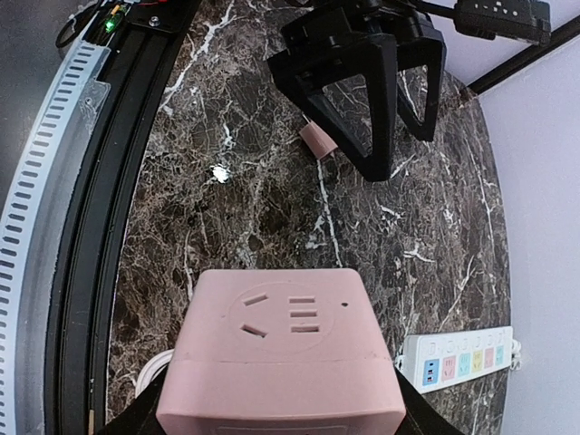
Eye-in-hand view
From where this photo was taken, how far away is the pink cube plug at (x=281, y=349)?
a: 74 millimetres b: 132 millimetres
a: 74 millimetres
From where this photo was taken, how far away is the spot at pixel (x=333, y=188)?
a: 376 millimetres b: 241 millimetres
a: 376 millimetres
From where this photo was taken, how far away is the spot at pixel (x=487, y=314)?
a: 469 millimetres b: 800 millimetres c: 1364 millimetres
a: 469 millimetres
From where this photo was taken, how far away is the spot at pixel (x=215, y=134)?
a: 70 millimetres b: 324 millimetres c: 151 millimetres d: 697 millimetres
b: 324 millimetres
From where this photo was taken, how far away is the spot at pixel (x=256, y=13)?
a: 746 millimetres b: 2564 millimetres c: 1383 millimetres d: 402 millimetres
d: 402 millimetres
